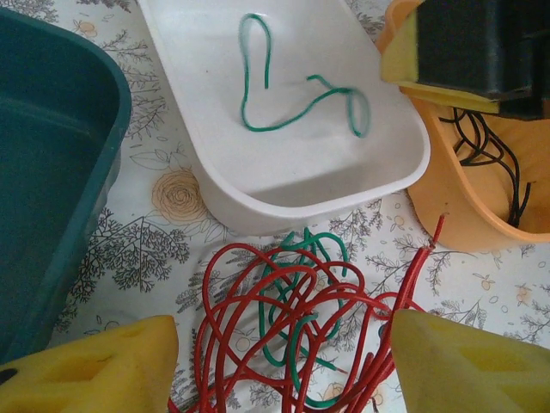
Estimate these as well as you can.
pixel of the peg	not in frame
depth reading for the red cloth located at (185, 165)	no red cloth in this image
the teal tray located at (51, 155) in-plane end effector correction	left by 144mm and up by 10mm
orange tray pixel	(455, 214)
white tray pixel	(284, 176)
